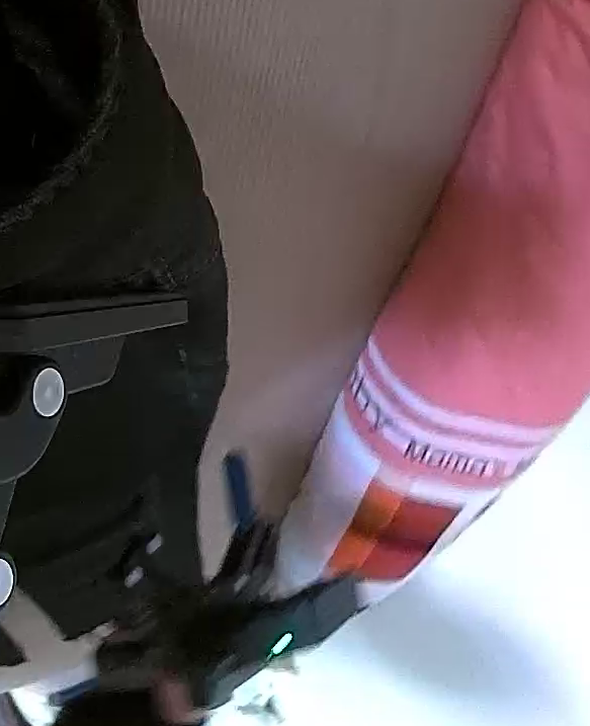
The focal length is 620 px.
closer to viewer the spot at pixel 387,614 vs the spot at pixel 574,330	The spot at pixel 574,330
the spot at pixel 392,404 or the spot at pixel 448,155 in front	The spot at pixel 448,155
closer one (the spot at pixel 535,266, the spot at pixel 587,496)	The spot at pixel 535,266
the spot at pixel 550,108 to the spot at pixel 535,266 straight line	96mm
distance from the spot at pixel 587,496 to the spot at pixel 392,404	185mm
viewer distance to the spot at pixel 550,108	300mm
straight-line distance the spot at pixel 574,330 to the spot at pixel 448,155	139mm
